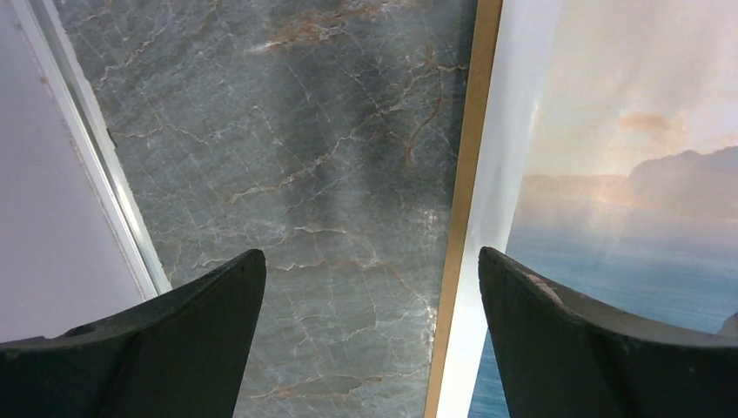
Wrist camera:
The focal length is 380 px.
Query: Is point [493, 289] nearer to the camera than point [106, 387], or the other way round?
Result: point [106, 387]
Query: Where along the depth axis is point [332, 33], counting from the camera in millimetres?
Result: 135
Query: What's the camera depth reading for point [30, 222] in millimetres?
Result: 216
